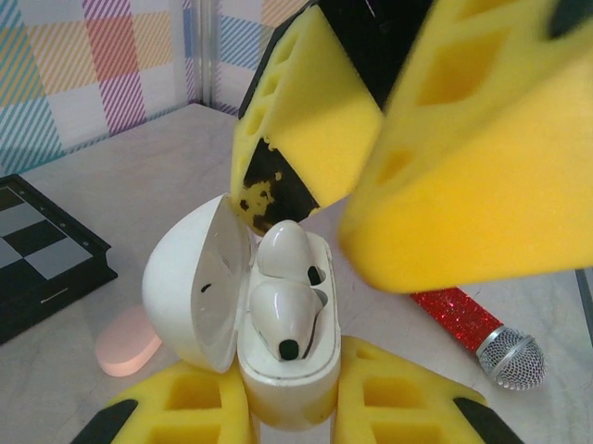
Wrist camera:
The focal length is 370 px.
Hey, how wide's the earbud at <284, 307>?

1.2 cm

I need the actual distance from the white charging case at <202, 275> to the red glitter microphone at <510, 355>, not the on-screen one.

32.4 cm

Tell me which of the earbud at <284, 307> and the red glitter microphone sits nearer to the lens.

the earbud

